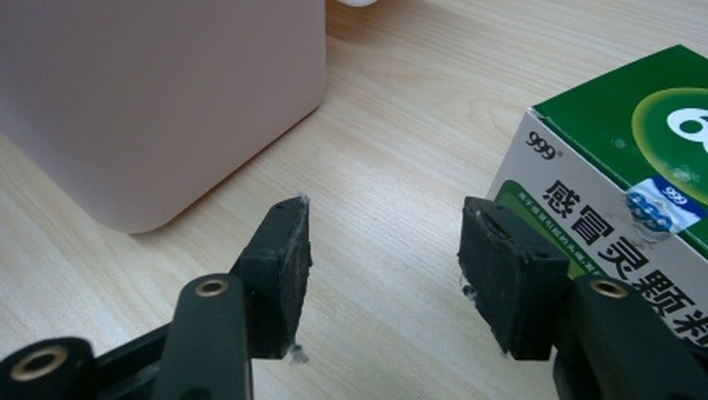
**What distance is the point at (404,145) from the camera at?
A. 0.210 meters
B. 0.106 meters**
A. 0.210 meters

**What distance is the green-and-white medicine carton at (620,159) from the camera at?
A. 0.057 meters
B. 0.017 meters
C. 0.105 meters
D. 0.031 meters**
C. 0.105 meters

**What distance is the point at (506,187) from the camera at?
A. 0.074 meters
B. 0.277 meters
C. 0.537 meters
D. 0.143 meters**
D. 0.143 meters

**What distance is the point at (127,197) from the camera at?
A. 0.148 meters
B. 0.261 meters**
A. 0.148 meters

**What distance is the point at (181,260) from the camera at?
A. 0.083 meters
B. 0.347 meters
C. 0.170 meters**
C. 0.170 meters

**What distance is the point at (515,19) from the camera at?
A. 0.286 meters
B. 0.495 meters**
A. 0.286 meters

